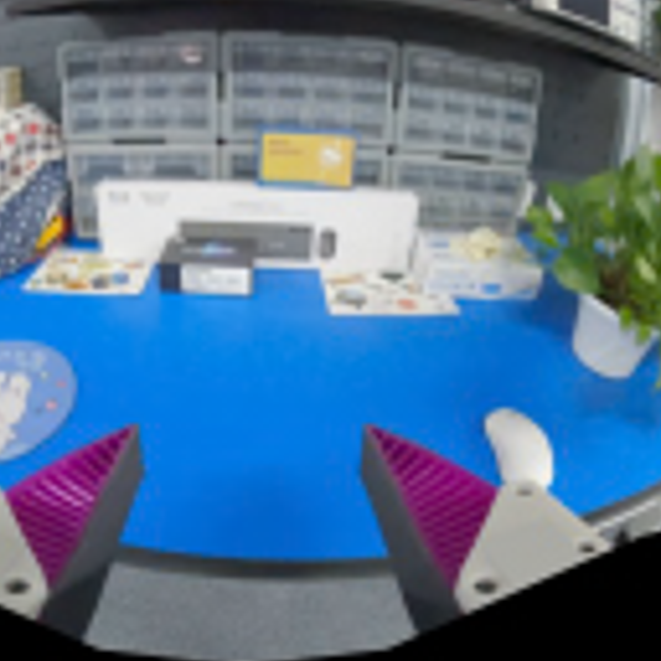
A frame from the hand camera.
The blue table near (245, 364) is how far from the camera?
0.546 m
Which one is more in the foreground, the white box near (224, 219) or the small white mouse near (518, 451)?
the small white mouse
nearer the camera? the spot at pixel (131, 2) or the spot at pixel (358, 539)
the spot at pixel (358, 539)
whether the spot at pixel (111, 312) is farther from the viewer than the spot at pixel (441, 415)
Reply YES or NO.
YES
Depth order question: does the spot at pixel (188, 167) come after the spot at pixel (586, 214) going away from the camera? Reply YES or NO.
YES
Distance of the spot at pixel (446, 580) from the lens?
0.079 m
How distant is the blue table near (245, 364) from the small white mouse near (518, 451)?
0.335 m
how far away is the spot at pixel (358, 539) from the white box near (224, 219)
0.522 m
